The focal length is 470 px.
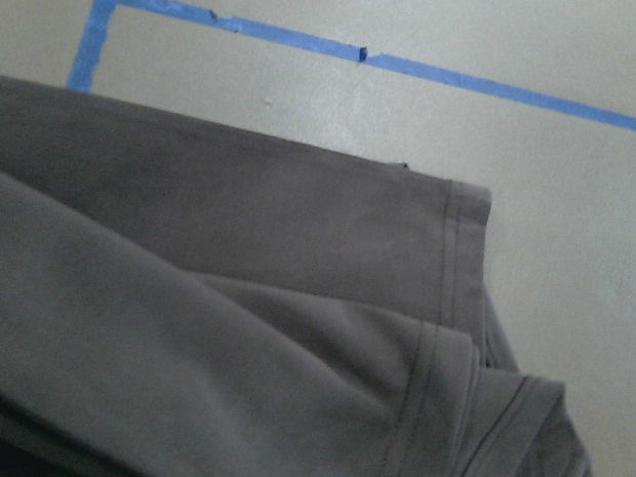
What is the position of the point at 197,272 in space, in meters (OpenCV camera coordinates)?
(-0.048, 0.013, 0.189)

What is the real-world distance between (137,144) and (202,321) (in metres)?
0.08

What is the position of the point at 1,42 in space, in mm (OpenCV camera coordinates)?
(-133, -83, 199)

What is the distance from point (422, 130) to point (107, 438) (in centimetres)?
19.5

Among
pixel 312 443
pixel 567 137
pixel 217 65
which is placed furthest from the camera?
pixel 567 137

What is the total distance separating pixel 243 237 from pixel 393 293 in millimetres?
69

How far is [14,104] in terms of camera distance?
190 mm

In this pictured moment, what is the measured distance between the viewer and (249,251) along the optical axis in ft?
0.65

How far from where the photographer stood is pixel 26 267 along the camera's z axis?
0.17m

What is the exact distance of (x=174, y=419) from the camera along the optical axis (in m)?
0.17

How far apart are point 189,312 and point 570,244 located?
0.20 metres

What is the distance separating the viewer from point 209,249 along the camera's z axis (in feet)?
0.64

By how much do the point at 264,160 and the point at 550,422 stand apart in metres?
0.17

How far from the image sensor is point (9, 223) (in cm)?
17.2

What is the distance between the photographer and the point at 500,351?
213 mm

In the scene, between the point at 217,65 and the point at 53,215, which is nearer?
the point at 53,215

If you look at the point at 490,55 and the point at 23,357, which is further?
the point at 490,55

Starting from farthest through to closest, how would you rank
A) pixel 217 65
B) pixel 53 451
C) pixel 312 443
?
pixel 217 65 > pixel 312 443 > pixel 53 451

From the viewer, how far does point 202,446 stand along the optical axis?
0.547 ft

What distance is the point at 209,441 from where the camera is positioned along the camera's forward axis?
0.551 feet

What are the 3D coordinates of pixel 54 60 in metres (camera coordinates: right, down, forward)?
(-0.113, -0.077, 0.203)

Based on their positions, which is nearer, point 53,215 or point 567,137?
point 53,215

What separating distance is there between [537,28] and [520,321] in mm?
196
